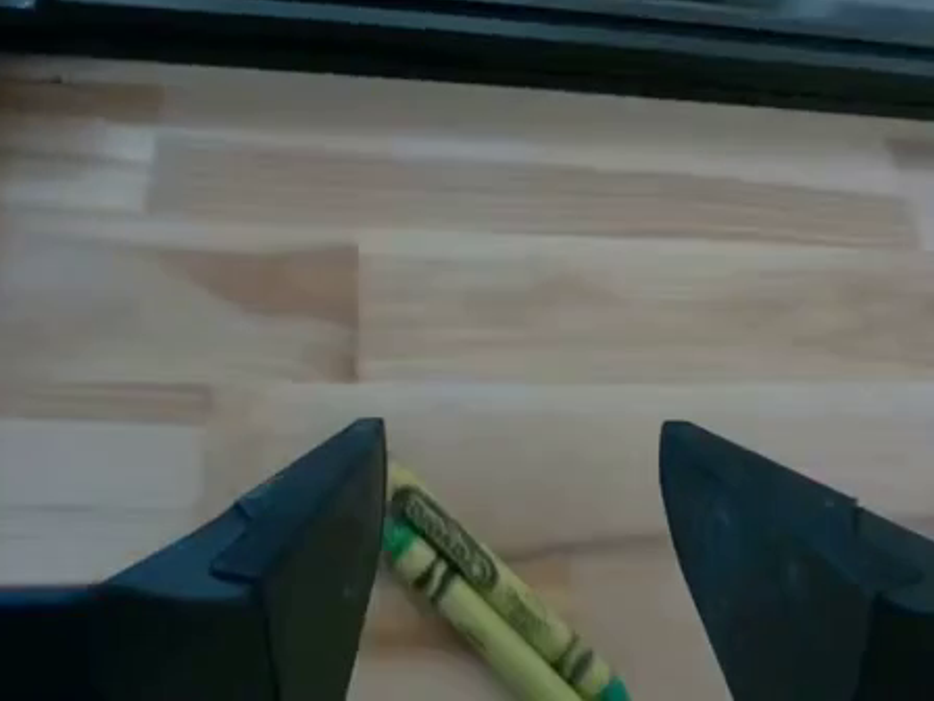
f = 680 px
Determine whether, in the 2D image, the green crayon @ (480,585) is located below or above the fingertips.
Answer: below
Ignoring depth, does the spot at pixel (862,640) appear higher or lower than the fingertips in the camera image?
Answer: lower
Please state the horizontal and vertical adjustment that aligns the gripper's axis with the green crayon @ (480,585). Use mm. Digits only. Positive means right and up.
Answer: -7, -47
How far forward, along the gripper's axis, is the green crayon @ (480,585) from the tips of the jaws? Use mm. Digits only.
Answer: 24
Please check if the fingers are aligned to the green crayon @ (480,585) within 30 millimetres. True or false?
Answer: false
